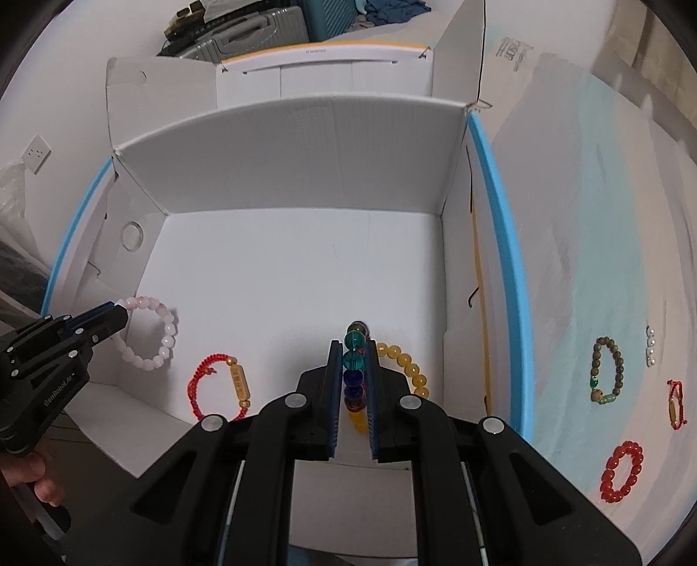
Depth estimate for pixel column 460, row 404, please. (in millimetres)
139 mm
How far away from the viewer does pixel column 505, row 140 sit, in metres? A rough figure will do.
0.30 m
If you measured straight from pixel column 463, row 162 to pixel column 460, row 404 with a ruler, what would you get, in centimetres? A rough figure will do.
16 cm
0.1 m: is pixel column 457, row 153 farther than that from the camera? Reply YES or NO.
YES
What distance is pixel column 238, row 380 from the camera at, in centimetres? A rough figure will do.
19 cm
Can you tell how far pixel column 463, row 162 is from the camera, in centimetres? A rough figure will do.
16 cm
